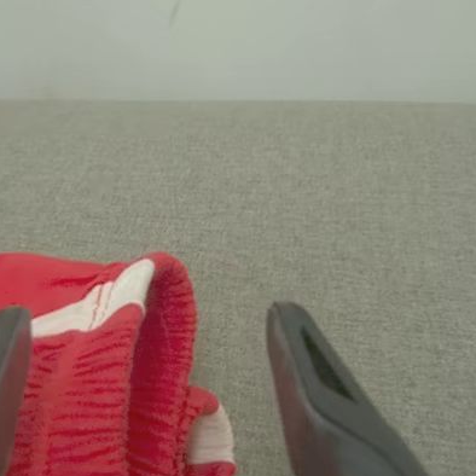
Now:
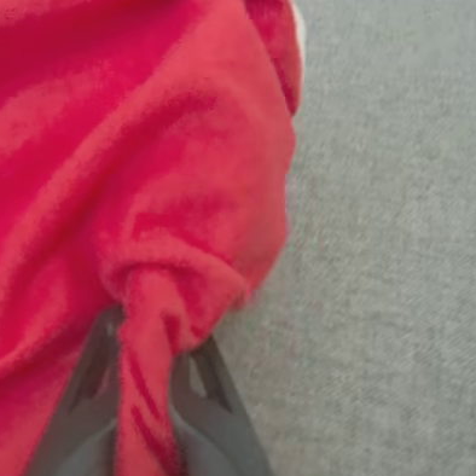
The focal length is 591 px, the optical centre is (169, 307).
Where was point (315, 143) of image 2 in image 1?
[260, 261]
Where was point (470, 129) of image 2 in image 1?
[371, 235]
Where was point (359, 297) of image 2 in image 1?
hidden
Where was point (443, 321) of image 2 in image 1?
[360, 366]
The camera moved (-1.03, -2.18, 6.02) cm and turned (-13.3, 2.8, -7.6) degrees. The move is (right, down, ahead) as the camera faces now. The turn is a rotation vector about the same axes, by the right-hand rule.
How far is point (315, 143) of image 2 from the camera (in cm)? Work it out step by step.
Match in image 1: (260, 261)
Lens distortion: small
Corrected for the turn = (260, 261) rotated by (13.3, -2.8, 7.6) degrees = (249, 130)
Disparity in x = 249 - 315 = -66 px
Pixels from centre = 249 - 169 = 80 px
Depth = (focal length × move right - pixels from centre × move ahead) / disparity = (591 × (-1.03) - 80 × 6.02) / (-66) = (-608.73 - 481.6) / (-66) = -1090.33 / (-66) = 16.5 cm
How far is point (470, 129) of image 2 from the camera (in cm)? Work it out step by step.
Match in image 1: (371, 235)
Lens distortion: small
Corrected for the turn = (371, 235) rotated by (13.3, -2.8, 7.6) degrees = (366, 119)
Disparity in x = 366 - 470 = -104 px
Pixels from centre = 366 - 169 = 197 px
Depth = (focal length × move right - pixels from centre × move ahead) / disparity = (591 × (-1.03) - 197 × 6.02) / (-104) = (-608.73 - 1185.94) / (-104) = -1794.67 / (-104) = 17.3 cm
